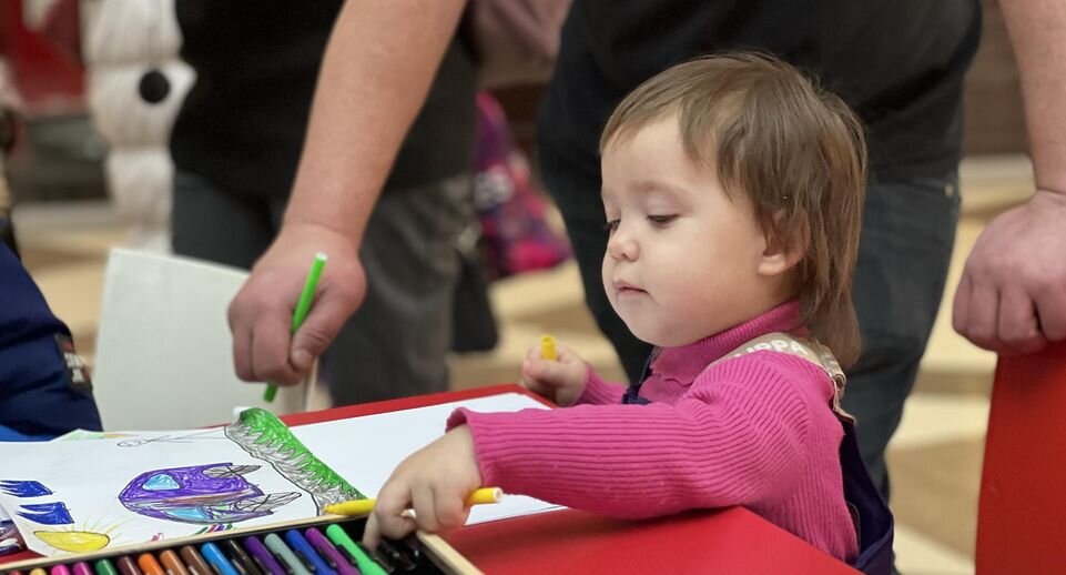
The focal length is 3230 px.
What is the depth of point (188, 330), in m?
2.698
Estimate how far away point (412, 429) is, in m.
2.230
